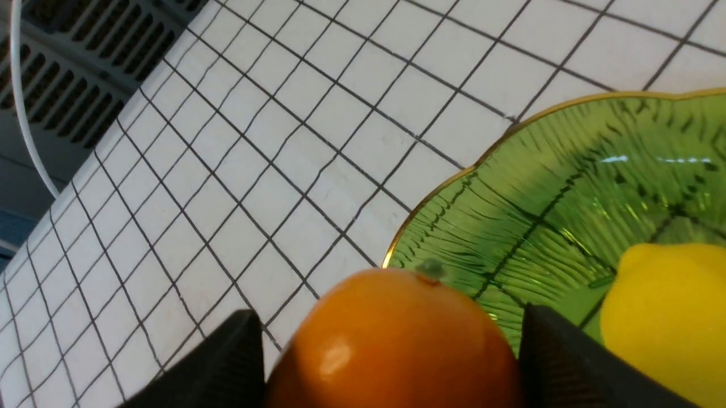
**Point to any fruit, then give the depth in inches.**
(391, 345), 3.7 in

